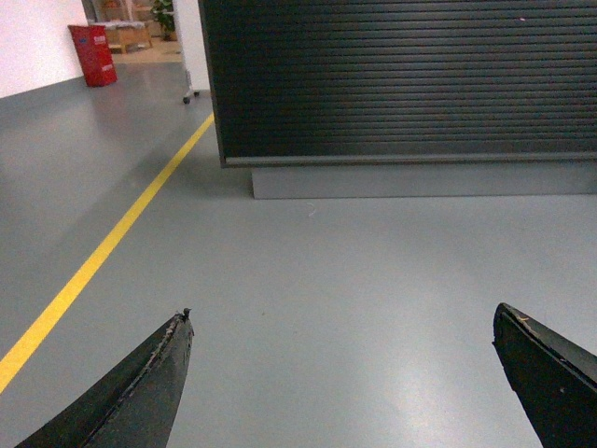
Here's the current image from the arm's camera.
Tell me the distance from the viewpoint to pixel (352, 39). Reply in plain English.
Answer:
Along the camera's viewing axis, pixel (352, 39) is 110.5cm out.
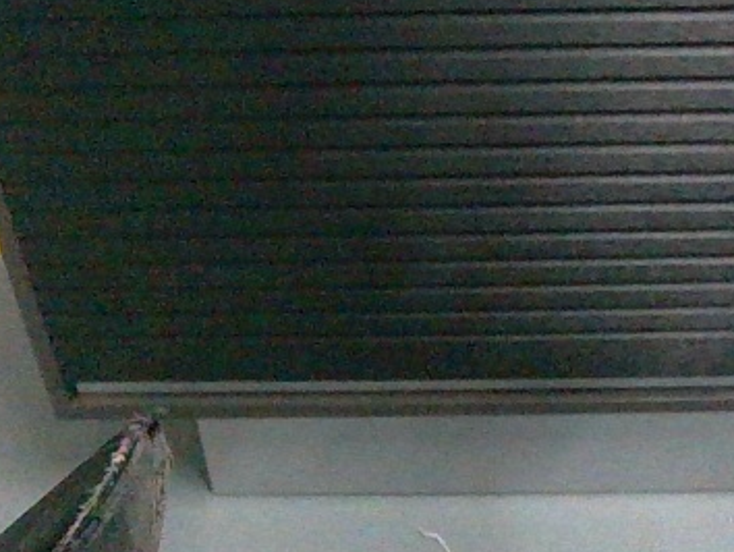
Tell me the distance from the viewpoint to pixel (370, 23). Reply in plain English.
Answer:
Along the camera's viewing axis, pixel (370, 23) is 49.3cm out.
